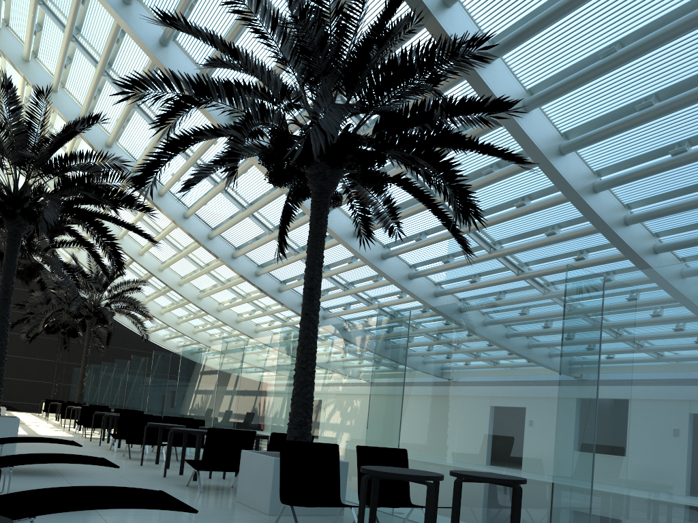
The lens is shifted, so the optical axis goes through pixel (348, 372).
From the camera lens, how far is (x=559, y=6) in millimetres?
7470

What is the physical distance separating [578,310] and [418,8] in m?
5.44

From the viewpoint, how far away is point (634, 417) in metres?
4.95

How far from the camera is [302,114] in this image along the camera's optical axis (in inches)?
461

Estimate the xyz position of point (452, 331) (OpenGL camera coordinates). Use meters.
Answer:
(1.23, 0.47, -7.01)

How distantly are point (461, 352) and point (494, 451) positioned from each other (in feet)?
4.10

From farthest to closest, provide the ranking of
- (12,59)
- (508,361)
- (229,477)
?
(12,59) → (229,477) → (508,361)

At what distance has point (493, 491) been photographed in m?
6.16

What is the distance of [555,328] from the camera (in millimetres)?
5749

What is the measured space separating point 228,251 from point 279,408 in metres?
10.8

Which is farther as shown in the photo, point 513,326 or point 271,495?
point 271,495

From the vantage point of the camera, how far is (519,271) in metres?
13.4

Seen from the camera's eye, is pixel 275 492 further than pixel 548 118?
No

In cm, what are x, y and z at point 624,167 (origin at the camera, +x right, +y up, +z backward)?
(448, 333, -967)

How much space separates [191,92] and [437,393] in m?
4.53

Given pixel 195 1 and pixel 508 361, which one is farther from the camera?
pixel 195 1

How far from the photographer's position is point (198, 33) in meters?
6.54

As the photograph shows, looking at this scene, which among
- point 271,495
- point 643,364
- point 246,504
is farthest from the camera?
point 246,504

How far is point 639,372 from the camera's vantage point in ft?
16.3

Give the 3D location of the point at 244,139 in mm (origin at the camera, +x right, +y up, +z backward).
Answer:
(-1107, 2457, -6287)

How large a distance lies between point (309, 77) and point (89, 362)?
102 ft

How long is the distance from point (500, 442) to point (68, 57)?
51.5 ft

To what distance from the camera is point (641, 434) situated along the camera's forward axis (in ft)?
16.0
